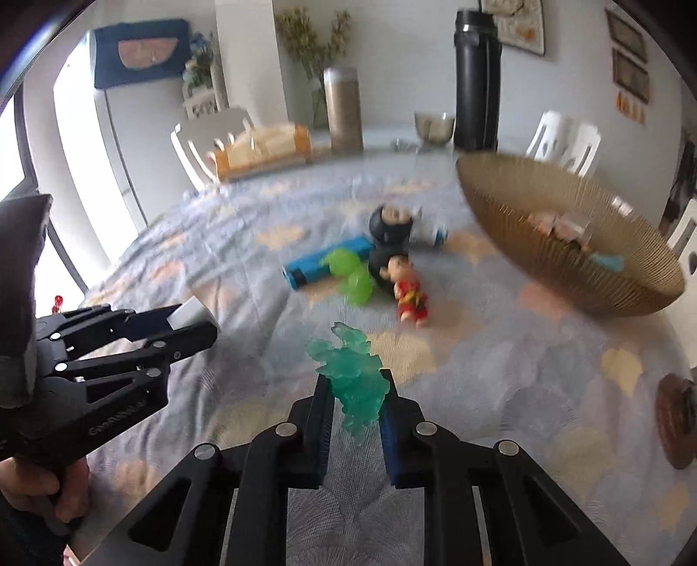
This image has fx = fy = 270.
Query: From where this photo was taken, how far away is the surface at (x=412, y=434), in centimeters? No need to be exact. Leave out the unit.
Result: 8
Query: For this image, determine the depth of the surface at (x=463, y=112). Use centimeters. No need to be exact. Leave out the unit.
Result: 45
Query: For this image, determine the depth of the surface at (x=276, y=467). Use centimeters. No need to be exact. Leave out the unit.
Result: 6
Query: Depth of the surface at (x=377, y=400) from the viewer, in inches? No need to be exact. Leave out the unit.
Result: 4
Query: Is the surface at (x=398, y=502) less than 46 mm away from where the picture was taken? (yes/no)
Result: No.
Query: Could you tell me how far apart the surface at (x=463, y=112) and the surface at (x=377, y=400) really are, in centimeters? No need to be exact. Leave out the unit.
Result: 64
